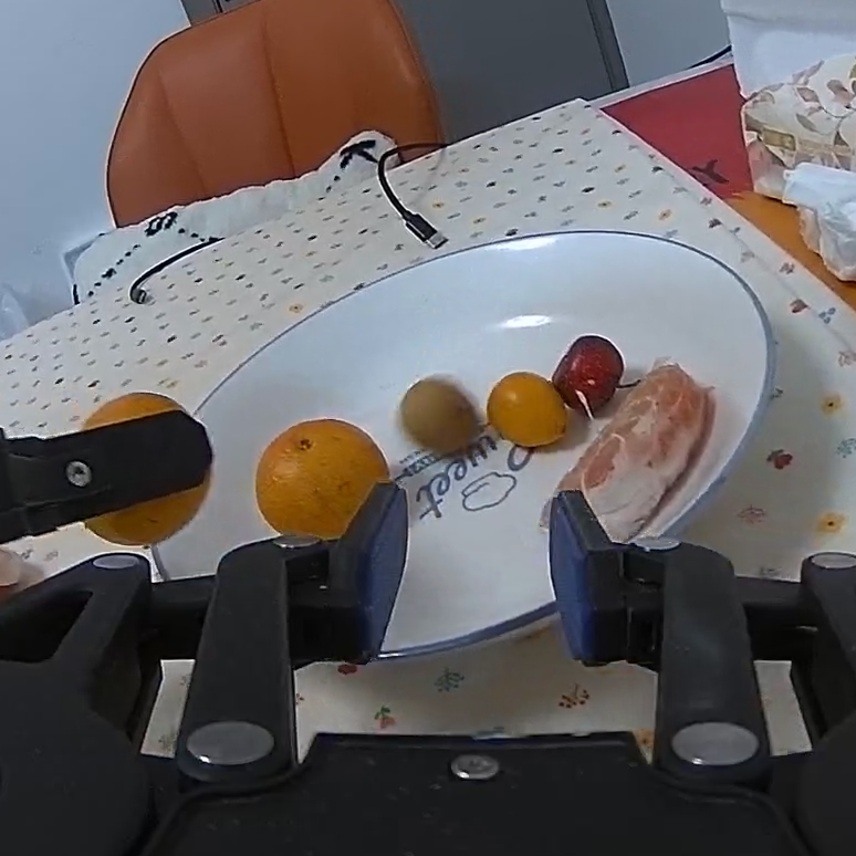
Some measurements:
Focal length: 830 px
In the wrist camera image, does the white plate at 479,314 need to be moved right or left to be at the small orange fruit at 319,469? left
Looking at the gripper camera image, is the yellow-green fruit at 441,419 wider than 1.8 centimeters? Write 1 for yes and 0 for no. 1
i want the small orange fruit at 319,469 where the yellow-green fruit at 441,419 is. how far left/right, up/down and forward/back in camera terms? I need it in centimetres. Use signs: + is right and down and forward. [3.7, -1.2, 2.8]
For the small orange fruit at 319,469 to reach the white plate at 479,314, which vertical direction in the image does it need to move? up
